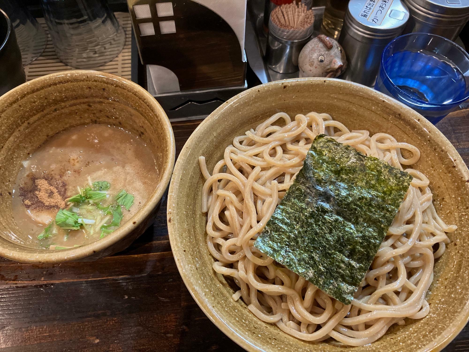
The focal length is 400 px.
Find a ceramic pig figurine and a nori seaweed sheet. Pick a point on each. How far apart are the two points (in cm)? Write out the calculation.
Ceramic pig figurine: at (322, 58), depth: about 38.0 cm
Nori seaweed sheet: at (334, 216), depth: about 26.7 cm
Gap in the image plane: about 14.1 cm
Depth gap = 38.0 - 26.7 = 11.3 cm
Total distance = sqrt(gap in the image plane^2 + depth gap^2) = sqrt(14.1^2 + 11.3^2) = 18.1 cm
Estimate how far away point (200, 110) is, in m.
0.40
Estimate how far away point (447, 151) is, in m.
0.29
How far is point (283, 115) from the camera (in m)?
0.33
